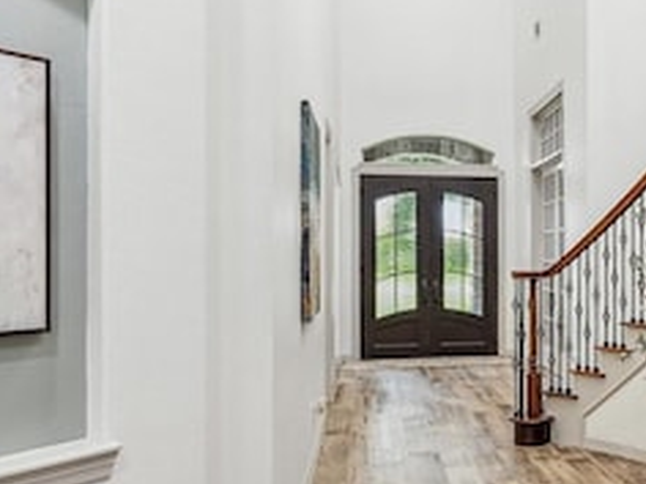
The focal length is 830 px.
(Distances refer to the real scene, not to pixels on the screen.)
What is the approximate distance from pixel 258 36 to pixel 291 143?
74 cm

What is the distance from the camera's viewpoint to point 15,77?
2378mm

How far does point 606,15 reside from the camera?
5.81 meters

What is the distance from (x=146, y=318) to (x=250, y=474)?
2.54 feet

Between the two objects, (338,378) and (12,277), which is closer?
(12,277)

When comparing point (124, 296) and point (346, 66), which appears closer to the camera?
point (124, 296)

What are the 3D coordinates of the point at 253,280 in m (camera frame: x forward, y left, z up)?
(3.11, 0.22, -0.12)

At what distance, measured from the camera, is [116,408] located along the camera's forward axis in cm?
263

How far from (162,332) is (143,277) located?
0.60 feet

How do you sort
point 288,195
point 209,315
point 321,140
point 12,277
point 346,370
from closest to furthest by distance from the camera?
1. point 12,277
2. point 209,315
3. point 288,195
4. point 321,140
5. point 346,370

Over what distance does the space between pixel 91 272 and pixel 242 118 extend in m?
0.78

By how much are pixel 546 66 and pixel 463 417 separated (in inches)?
131

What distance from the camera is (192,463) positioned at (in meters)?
2.83

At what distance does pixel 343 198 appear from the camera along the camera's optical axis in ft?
30.3

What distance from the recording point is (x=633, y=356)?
4.72 metres

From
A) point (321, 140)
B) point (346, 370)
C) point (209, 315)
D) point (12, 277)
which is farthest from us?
point (346, 370)

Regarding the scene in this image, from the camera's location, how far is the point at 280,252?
354cm

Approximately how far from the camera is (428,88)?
9.31m

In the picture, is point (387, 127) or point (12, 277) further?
point (387, 127)

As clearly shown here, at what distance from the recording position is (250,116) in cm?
309

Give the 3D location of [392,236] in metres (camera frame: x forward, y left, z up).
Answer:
(9.35, -0.81, 0.07)

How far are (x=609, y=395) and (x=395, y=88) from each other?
17.1 ft

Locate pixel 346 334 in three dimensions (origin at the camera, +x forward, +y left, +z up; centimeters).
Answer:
(936, -31, -99)
